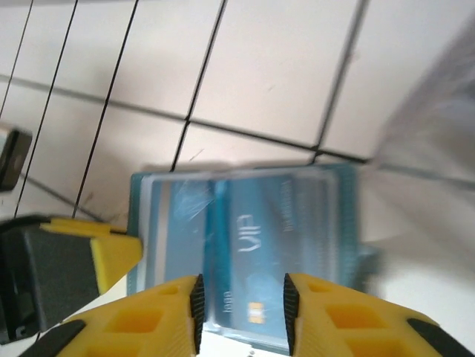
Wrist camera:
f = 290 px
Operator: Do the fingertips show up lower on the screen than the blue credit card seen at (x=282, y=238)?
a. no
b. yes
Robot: b
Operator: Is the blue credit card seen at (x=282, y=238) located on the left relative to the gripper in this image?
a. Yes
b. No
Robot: b
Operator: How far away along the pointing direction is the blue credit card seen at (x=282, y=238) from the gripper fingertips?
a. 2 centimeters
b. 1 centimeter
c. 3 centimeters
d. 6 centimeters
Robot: d
